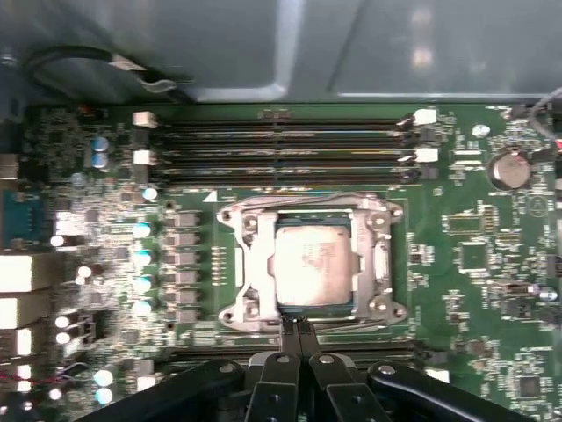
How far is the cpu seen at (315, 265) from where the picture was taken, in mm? 189
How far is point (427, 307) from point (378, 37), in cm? 14.4
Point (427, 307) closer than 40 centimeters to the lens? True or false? true
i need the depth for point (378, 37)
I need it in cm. 13.7
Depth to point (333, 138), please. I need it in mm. 198
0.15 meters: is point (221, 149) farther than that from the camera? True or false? true
